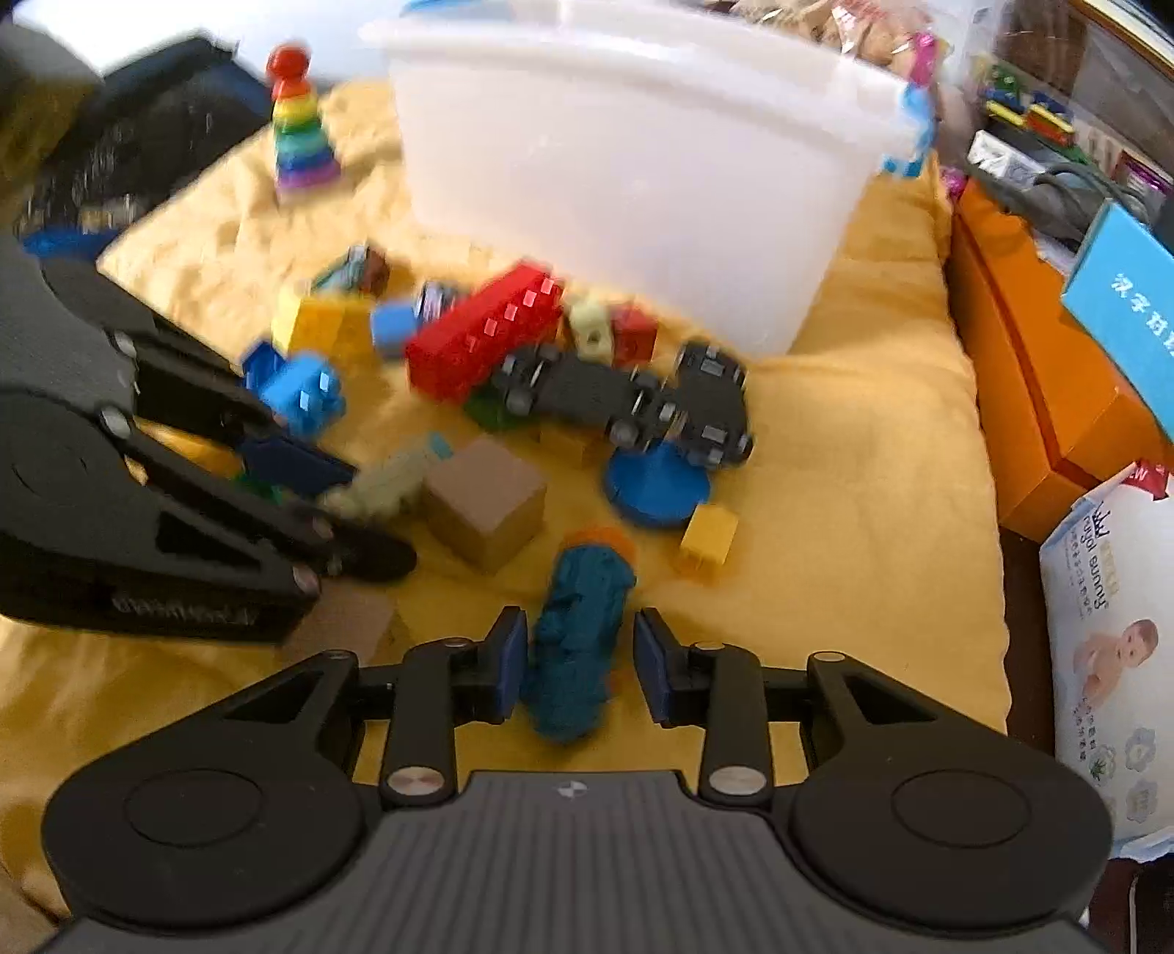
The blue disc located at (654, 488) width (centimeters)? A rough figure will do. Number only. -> 4
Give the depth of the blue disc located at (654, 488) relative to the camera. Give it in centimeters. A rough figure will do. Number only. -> 19
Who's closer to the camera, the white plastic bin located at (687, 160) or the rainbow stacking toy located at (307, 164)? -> white plastic bin
